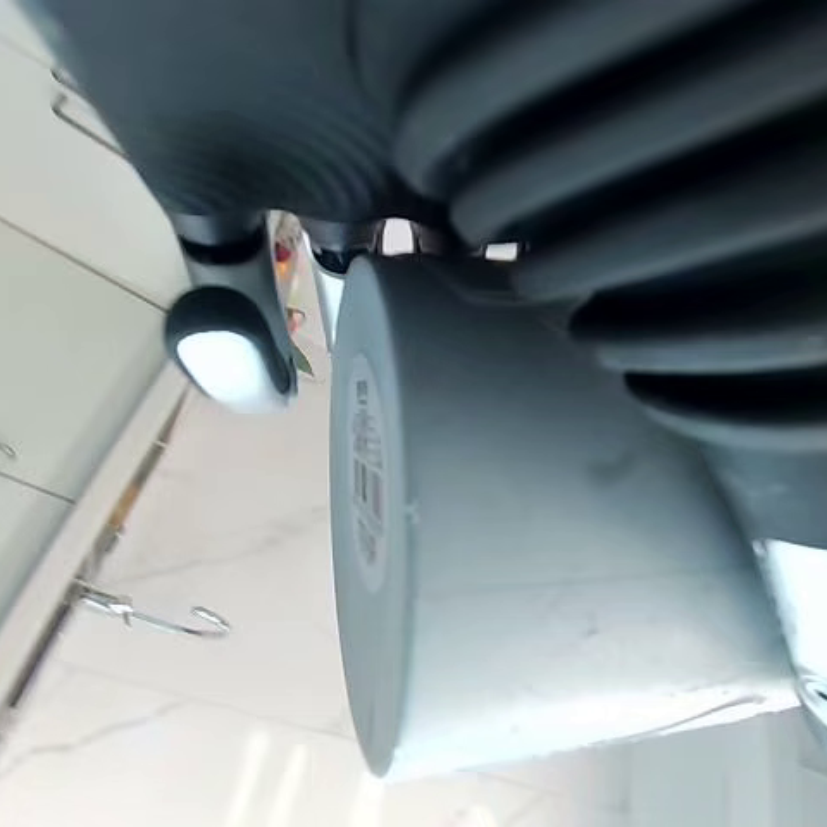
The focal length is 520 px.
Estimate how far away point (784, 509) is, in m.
0.065
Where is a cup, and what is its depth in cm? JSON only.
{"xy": [529, 584], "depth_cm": 7.2}
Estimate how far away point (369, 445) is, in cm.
8.8
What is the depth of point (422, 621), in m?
0.069
